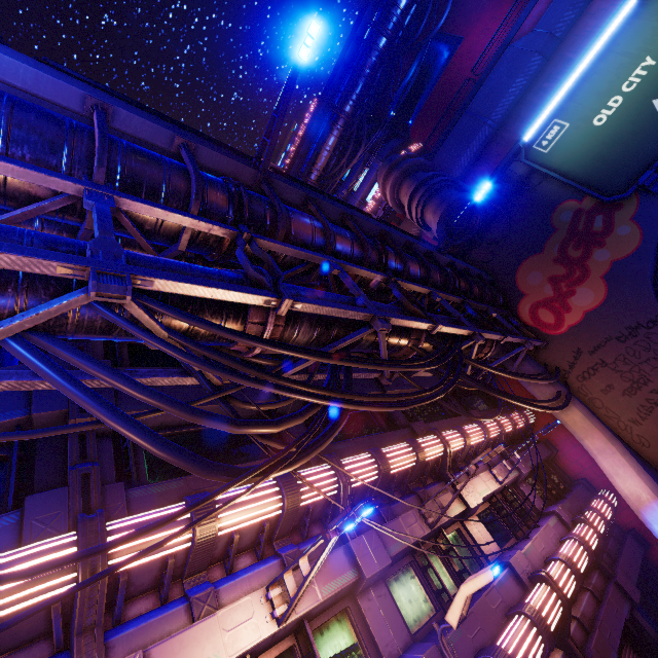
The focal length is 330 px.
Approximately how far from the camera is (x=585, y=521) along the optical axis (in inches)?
488

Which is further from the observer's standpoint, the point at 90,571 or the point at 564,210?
the point at 564,210

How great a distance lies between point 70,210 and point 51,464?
4.46 meters

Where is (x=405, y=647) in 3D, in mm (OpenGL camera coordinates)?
(1582, -6574, -6797)

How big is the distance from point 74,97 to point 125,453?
682 centimetres

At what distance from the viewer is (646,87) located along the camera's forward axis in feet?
45.6

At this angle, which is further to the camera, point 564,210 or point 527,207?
point 527,207

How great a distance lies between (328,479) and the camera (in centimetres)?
780

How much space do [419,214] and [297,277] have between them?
10.8 meters

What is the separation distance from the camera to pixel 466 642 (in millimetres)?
7105

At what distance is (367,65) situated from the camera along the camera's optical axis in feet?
114

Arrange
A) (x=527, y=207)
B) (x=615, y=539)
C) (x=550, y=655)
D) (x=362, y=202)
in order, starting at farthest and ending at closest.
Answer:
(x=362, y=202)
(x=527, y=207)
(x=615, y=539)
(x=550, y=655)

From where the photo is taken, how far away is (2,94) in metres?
4.82

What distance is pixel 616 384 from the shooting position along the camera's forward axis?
14.4 m

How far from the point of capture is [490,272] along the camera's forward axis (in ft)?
61.1

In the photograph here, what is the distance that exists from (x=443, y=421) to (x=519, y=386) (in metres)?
8.09

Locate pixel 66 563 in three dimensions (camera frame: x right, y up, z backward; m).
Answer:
(-2.00, -1.79, -2.51)

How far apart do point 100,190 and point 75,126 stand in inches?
49.1

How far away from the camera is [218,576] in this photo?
240 inches

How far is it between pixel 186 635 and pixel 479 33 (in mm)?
45266

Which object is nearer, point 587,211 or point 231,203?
point 231,203

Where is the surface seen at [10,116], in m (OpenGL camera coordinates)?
(-4.55, 3.04, -4.71)

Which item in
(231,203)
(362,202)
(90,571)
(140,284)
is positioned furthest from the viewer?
(362,202)
